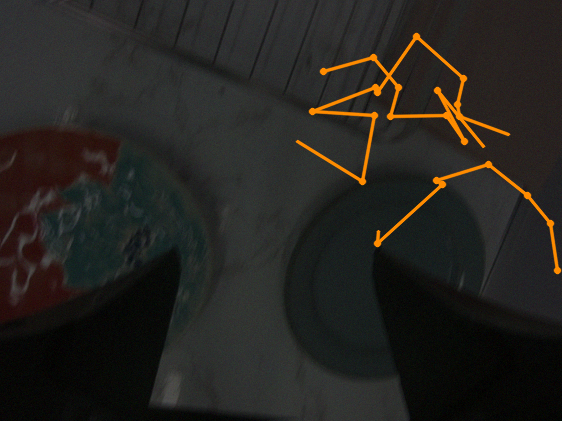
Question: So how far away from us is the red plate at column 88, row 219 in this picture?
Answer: 11.0 in

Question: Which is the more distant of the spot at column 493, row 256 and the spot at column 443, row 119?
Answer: the spot at column 493, row 256

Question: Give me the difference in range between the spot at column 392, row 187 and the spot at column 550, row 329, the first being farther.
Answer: 10.2 in

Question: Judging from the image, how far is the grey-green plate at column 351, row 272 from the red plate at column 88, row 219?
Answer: 9.6 in

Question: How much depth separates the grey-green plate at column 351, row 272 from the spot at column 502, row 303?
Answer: 3.5 in

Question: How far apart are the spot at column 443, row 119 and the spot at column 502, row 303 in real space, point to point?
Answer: 10.3 in

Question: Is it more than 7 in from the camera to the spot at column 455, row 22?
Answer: yep

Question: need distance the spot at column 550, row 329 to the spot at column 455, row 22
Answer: 12.9 in

